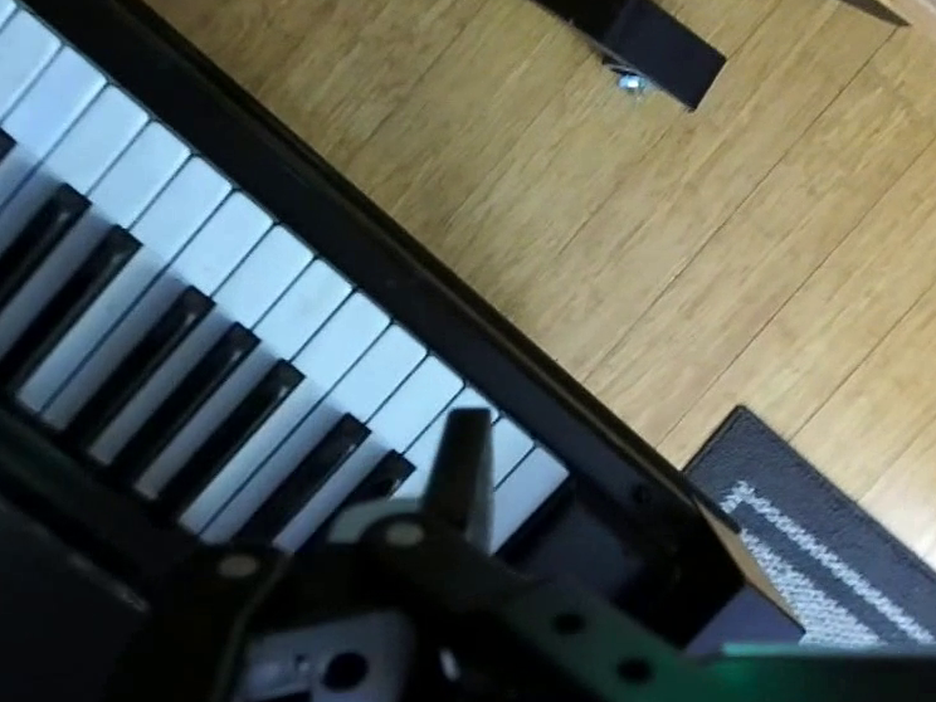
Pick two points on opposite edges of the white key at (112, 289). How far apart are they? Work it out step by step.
Actual size ≈ 14.5 cm
Edges: (20, 401), (213, 169)
Apparent size = √((213 - 20)² + (401 - 169)²) = 302 px
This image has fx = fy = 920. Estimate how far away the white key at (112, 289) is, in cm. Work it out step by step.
Depth = focal length × actual size / apparent size = 920 × 14.5 / 302 = 44.2 cm
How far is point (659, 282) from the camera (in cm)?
120.7
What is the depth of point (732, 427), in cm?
122.6
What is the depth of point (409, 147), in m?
1.168
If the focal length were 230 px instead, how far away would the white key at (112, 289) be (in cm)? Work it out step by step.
Depth = focal length × actual size / apparent size = 230 × 14.5 / 302 = 11.0 cm
